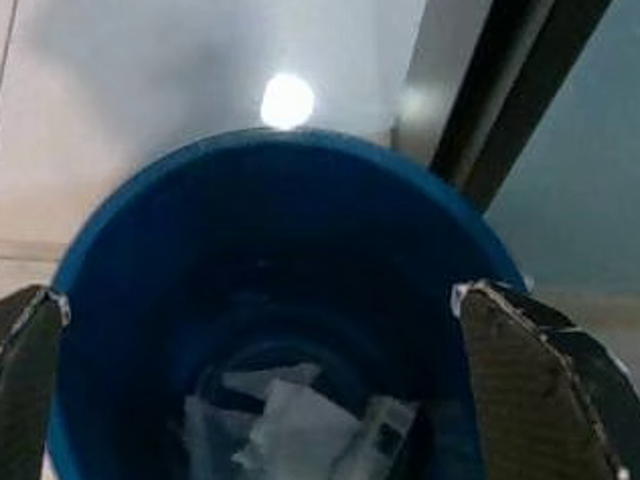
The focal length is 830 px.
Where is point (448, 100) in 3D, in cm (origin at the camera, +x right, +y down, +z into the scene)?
(7.8, -8.8, 52.8)

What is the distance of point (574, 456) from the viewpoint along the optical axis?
0.083m

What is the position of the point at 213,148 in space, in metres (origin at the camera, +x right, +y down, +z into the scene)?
(-0.069, -0.059, 0.526)

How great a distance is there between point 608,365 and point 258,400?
648 millimetres

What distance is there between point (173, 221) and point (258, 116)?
313mm

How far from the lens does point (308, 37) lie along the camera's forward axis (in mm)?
888

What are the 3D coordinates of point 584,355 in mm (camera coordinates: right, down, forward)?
(27, 12, 89)

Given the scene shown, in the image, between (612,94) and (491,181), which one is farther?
(491,181)

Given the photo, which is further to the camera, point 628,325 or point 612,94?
point 628,325

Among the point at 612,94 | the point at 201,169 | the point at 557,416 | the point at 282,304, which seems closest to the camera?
the point at 557,416

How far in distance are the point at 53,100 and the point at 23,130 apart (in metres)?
0.047

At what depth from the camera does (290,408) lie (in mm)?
687

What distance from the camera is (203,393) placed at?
72.1 cm

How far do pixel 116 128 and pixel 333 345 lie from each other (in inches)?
12.85

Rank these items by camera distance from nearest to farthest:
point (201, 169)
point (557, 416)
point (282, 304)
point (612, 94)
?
point (557, 416) < point (612, 94) < point (201, 169) < point (282, 304)

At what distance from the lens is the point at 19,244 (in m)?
0.804

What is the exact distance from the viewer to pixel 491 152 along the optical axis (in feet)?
1.658

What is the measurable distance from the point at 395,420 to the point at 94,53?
19.65 inches

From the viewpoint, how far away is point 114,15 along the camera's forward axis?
889 mm

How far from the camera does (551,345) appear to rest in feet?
0.297

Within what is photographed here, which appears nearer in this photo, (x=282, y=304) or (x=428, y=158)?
(x=428, y=158)

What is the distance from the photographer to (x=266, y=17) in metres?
0.893

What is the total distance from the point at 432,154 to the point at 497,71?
0.129 metres
